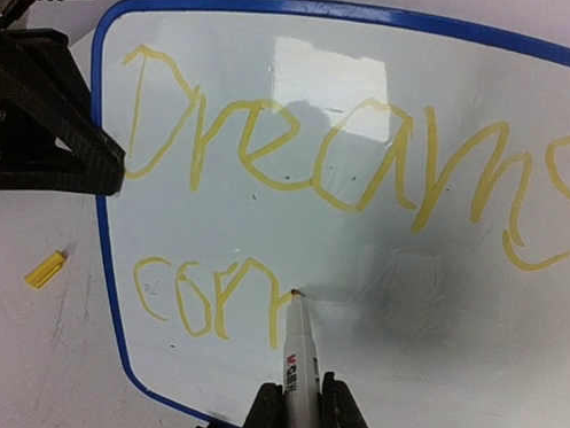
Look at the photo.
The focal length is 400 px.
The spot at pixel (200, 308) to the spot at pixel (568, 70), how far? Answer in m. That's roughly 0.171 meters.
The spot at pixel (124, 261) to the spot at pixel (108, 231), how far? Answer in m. That's roughly 0.016 meters.
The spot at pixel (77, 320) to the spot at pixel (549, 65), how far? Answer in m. That's roughly 0.329 meters.
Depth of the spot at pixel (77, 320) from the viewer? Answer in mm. Somewhere near 275 millimeters.
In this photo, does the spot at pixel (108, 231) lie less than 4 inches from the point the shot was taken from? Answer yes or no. no
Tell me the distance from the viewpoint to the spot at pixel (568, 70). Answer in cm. Close to 9.3 centimeters.
